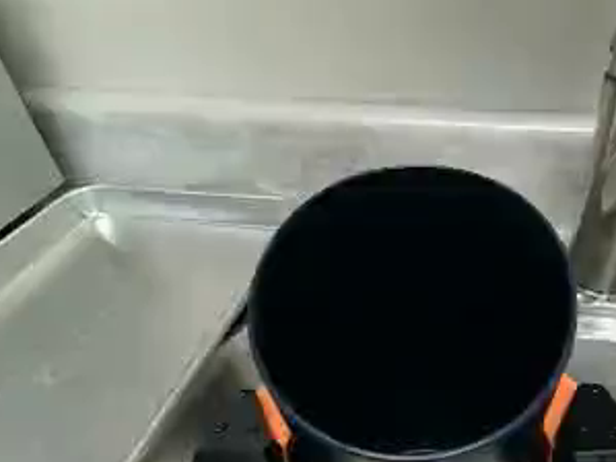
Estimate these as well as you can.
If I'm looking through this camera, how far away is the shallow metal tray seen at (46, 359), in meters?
0.362 meters

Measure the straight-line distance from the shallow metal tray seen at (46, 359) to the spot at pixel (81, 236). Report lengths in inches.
6.2 inches

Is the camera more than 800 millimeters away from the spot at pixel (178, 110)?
nope

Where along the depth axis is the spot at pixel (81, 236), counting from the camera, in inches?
19.4 inches

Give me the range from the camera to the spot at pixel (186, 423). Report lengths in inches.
11.4 inches

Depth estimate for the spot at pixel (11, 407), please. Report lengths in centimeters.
33.2 centimeters

